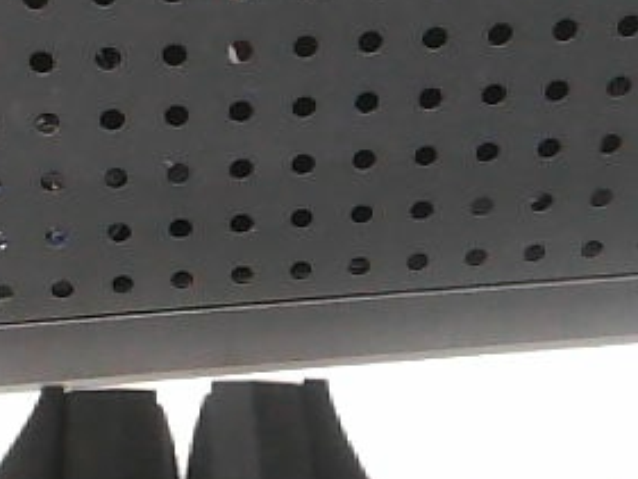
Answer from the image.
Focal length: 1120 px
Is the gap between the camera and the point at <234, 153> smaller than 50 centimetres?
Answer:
yep
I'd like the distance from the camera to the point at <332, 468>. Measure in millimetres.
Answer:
97 millimetres
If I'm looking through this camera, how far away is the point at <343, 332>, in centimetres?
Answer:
31.7 centimetres
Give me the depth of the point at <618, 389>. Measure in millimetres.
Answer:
331 millimetres
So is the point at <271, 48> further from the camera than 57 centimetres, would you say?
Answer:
nope
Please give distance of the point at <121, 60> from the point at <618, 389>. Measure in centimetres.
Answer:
16.9 centimetres
